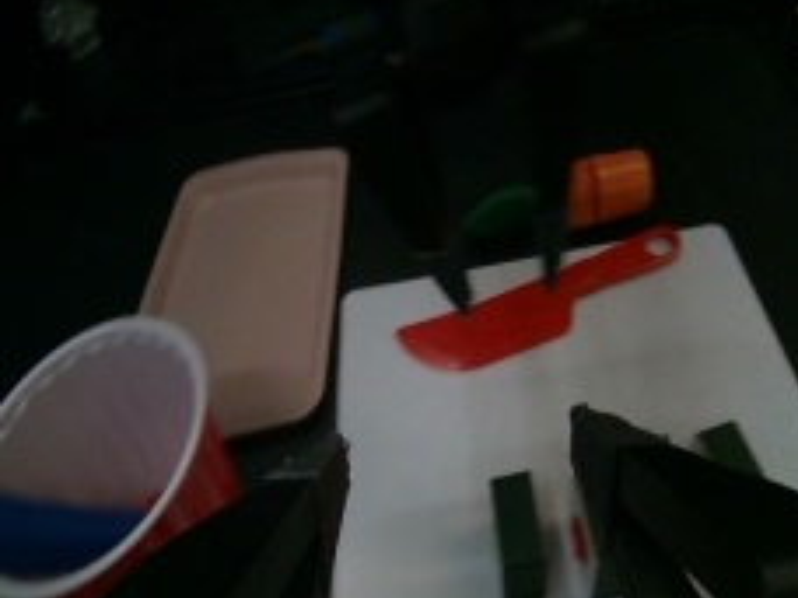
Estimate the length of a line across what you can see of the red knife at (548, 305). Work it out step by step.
Real size ~ 16.2 cm
Edge pixels: (417, 357), (678, 254)
Apparent size = sqrt((678 - 417)**2 + (357 - 254)**2) = 281 px
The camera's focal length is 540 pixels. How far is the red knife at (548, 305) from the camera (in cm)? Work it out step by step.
Distance from the camera = focal length * real size / apparent size = 540 * 16.2 / 281 = 31.1 cm
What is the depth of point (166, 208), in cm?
41.6
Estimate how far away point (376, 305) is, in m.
0.337
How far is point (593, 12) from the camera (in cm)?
45.2
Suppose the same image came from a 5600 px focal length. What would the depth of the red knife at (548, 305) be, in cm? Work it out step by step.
Distance from the camera = focal length * real size / apparent size = 5600 * 16.2 / 281 = 322.8 cm
